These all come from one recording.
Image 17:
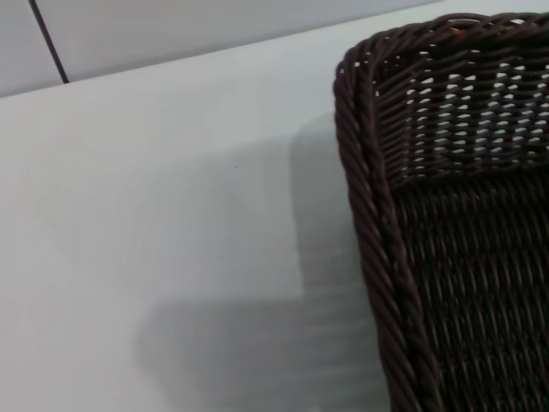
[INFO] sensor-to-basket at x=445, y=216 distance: 36.7 cm.
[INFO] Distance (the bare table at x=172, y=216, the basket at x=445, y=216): 19.5 cm.
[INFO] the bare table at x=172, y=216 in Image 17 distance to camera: 38.6 cm.
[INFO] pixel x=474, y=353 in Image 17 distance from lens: 31.7 cm.
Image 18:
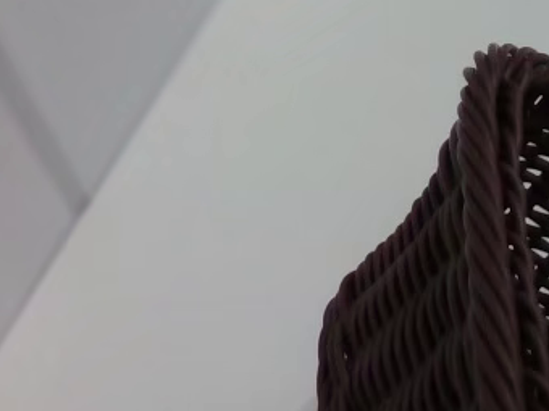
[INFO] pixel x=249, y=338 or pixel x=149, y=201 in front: Pixel x=249, y=338.
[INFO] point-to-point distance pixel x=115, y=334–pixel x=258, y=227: 9.6 cm.
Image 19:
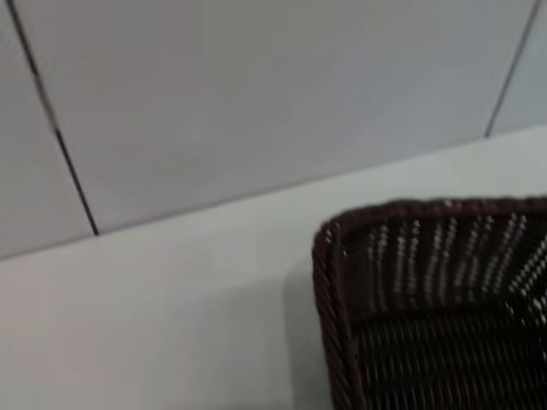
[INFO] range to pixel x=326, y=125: 50.7 cm.
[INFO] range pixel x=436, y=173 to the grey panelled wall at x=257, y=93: 22.8 cm.
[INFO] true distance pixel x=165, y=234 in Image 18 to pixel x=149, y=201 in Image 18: 3.5 cm.
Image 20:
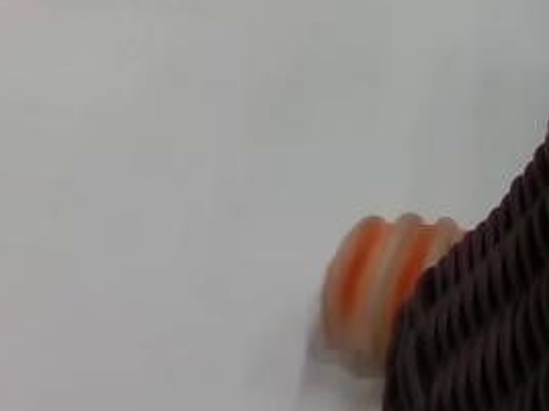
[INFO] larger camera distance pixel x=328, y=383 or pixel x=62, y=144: Pixel x=62, y=144.
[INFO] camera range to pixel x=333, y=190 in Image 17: 39.2 cm.
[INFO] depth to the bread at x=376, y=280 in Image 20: 46.8 cm.
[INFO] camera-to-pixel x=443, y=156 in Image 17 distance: 37.5 cm.
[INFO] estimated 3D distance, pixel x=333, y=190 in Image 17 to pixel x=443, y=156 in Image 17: 8.1 cm.
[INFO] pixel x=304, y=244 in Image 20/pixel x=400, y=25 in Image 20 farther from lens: Pixel x=400, y=25 in Image 20.
